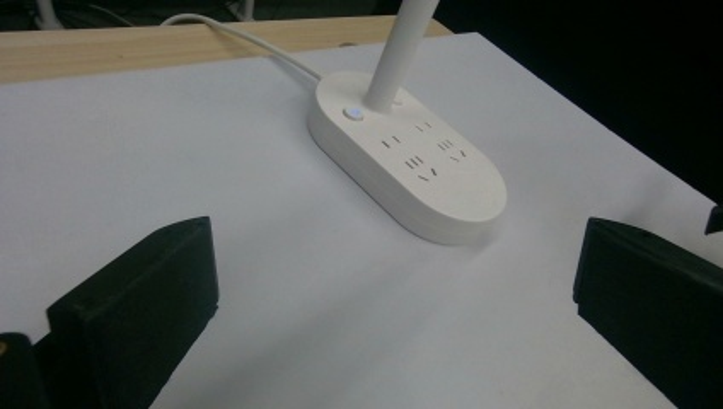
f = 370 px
How far away from the viewer does the small round button @ (353, 115) sit? Give it in centimetres. Just the number. -> 28.2
Verify: pixel (256, 186) has smaller depth from the camera than pixel (277, 368). Write 1 for yes and 0 for no. -> 0
What's nearer the camera in this picture, pixel (0, 217) or pixel (667, 205)? -> pixel (0, 217)
What is the direct line distance between the small round button @ (353, 115) and pixel (0, 217)? Give it in centimetres. Just the number. -> 21.4
Say the depth of pixel (207, 331). Give it in centimetres. Just the number. -> 18.3
Need depth of pixel (382, 150) from the camera. Give it in centimetres. Just the number. -> 26.9
how far between pixel (667, 205) and pixel (277, 368)
Give it in centimetres. Just the number. -> 47.4
What distance is pixel (522, 299) from the camera at? Give it in centimetres. Just the number. -> 26.5
